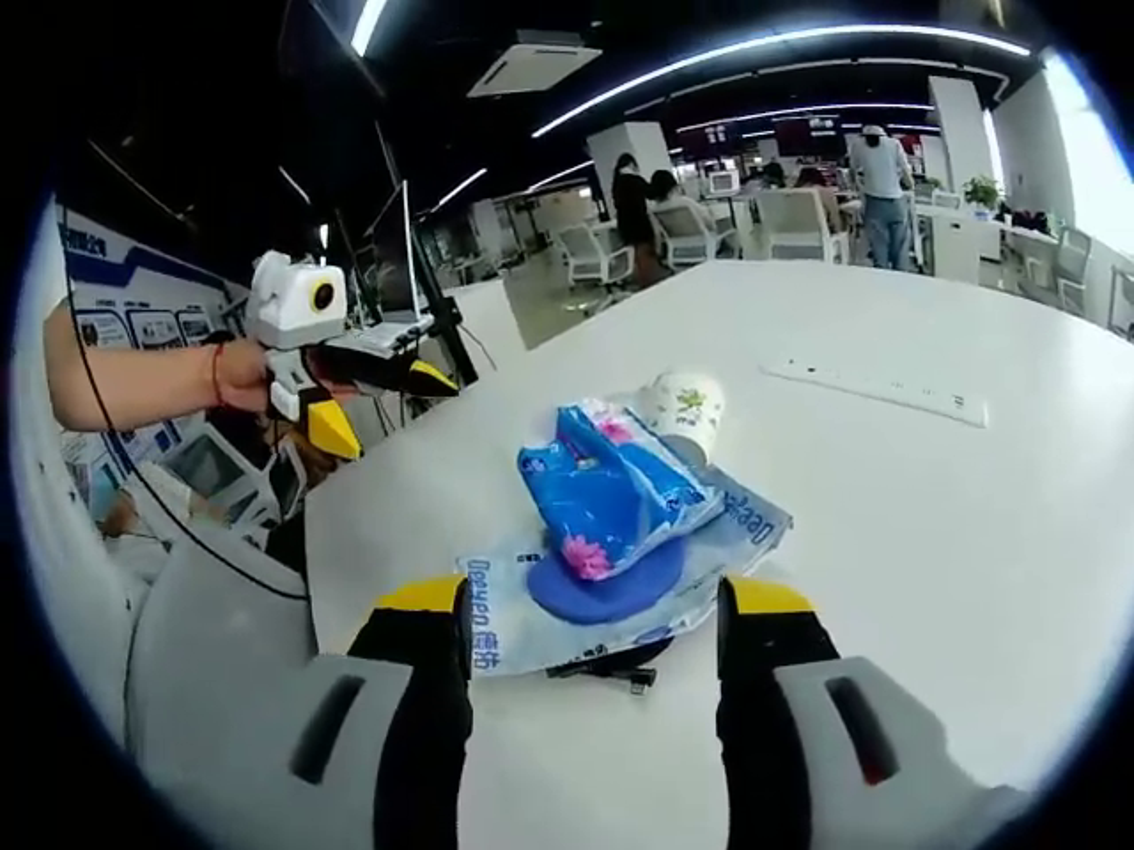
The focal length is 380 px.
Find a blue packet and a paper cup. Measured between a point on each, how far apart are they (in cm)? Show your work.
Blue packet: pixel (612, 491), depth ≈ 23.9 cm
Paper cup: pixel (683, 402), depth ≈ 30.9 cm
Offset in the image plane ≈ 8.8 cm
Depth offset = 30.9 - 23.9 = 7.0 cm
Total distance = √(offset in the image plane² + depth offset²) = √(8.8² + 7.0²) = 11.2 cm
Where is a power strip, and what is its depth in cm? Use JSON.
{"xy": [879, 390], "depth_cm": 31.7}
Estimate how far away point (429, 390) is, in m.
0.299
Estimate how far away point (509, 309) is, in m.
2.058
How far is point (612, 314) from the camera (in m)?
0.790
